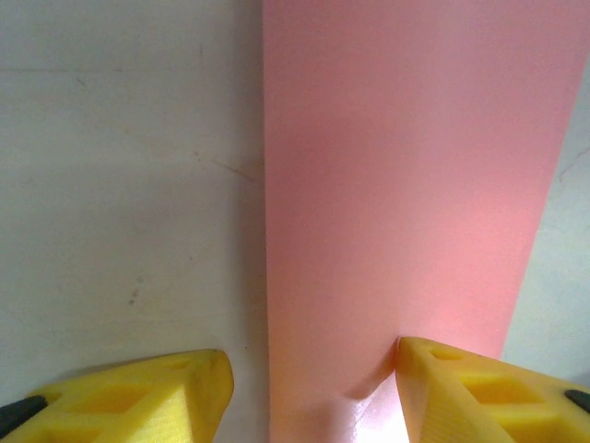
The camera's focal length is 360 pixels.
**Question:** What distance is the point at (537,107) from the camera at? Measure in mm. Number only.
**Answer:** 96

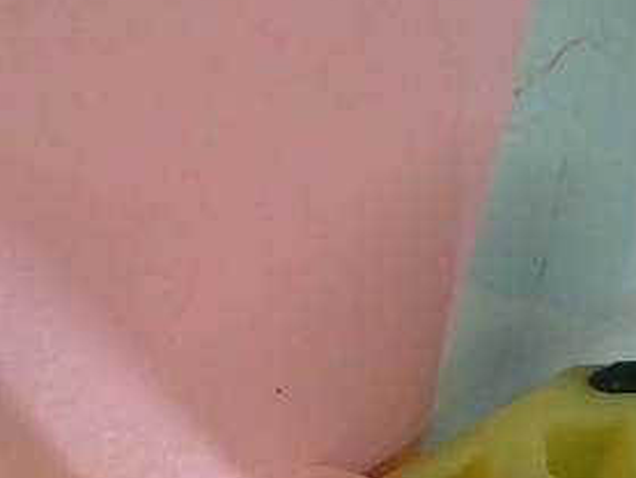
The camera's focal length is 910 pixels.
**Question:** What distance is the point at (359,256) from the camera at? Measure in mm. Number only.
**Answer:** 101

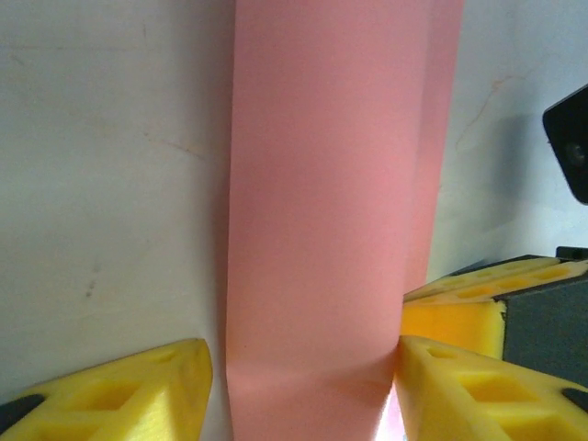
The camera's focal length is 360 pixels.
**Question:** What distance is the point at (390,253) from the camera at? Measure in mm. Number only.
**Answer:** 79

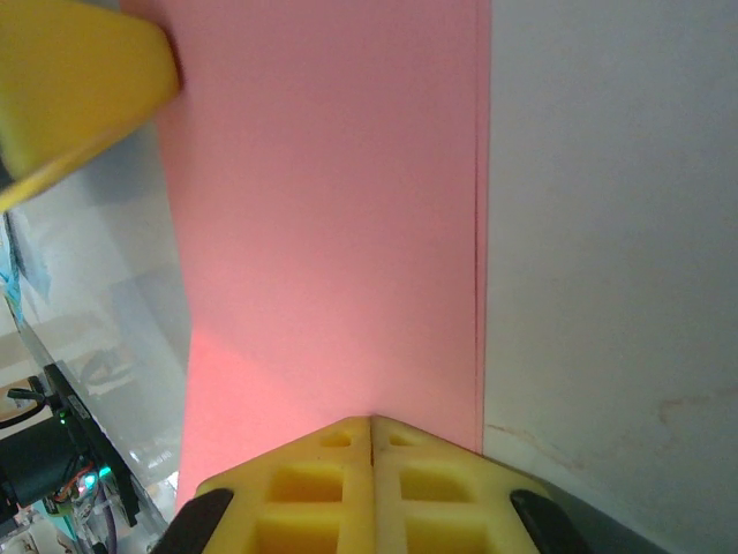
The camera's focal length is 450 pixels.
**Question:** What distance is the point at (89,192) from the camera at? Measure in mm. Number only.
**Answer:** 187

